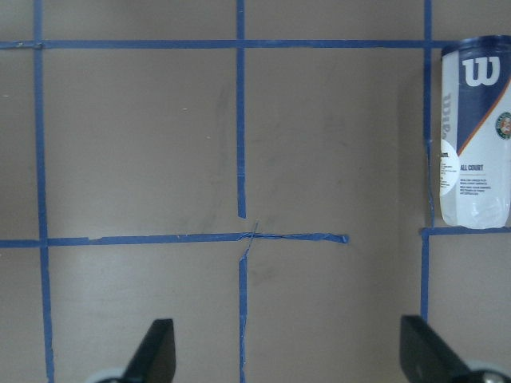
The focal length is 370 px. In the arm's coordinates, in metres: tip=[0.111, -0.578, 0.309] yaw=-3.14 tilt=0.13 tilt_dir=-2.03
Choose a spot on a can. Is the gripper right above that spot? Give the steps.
Can: at (476, 64)
Where the gripper would land: (253, 237)
Gap right in the picture ≈ 0.244 m
Gap up in the picture ≈ 0.193 m
Picture right, in the arm's axes = (cos(yaw), sin(yaw)) = (cos(-3.14), sin(-3.14)) = (-1.000, -0.002)
Picture up, in the arm's axes = (-sin(yaw), cos(yaw)) = (0.002, -1.000)
Move = gap right · picture right + gap up · picture up = 0.244 · (-1.000, -0.002) + 0.193 · (0.002, -1.000) = (-0.244, -0.193) m
Target = tip + move = (0.111, -0.578) + (-0.244, -0.193) = (-0.133, -0.771) m
Distance to move = √((-0.244)² + (-0.193)²) = 0.311 m
Lined up (within 0.02 m)? 0.311 ≥ 0.02, so no
